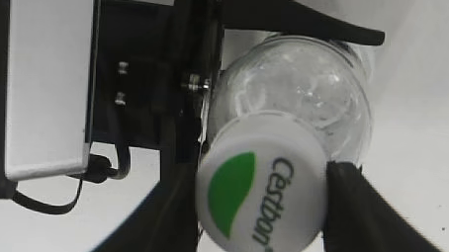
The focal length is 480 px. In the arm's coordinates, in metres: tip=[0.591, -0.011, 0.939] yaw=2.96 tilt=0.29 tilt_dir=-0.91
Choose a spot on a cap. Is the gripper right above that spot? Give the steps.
Cap: at (262, 200)
Where the gripper would land: (262, 200)
Offset right in the picture ≈ 0.002 m
Offset up in the picture ≈ 0.004 m
Picture right, in the arm's axes = (cos(yaw), sin(yaw)) = (cos(2.96), sin(2.96)) = (-0.984, 0.181)
Picture up, in the arm's axes = (-sin(yaw), cos(yaw)) = (-0.181, -0.984)
Move = offset right × picture right + offset up × picture up = 0.002 × (-0.984, 0.181) + 0.004 × (-0.181, -0.984) = (-0.003, -0.004) m
Goal = tip + move = (0.591, -0.011) + (-0.003, -0.004) = (0.588, -0.015) m
Distance to move = √((-0.003)² + (-0.004)²) = 0.005 m
Lined up (within 0.02 m)? 0.005 < 0.02, so yes
